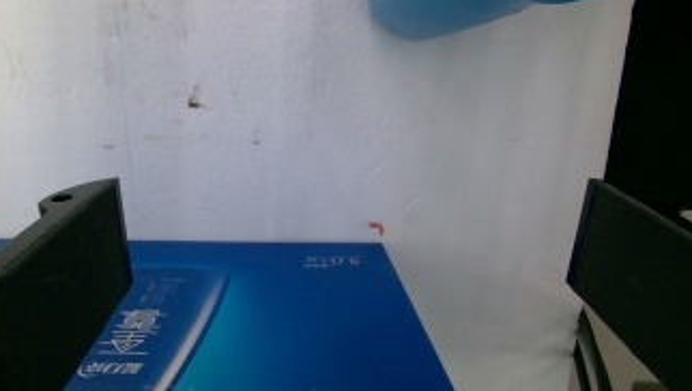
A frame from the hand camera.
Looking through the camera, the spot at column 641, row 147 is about 15.3in away.
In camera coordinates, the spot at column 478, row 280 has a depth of 12.5in.
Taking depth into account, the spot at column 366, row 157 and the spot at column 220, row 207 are 3.7in apart.
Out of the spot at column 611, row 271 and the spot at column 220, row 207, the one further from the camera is the spot at column 220, row 207.
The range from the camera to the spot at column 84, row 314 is 3.1in.
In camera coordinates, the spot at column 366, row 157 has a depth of 11.3in.
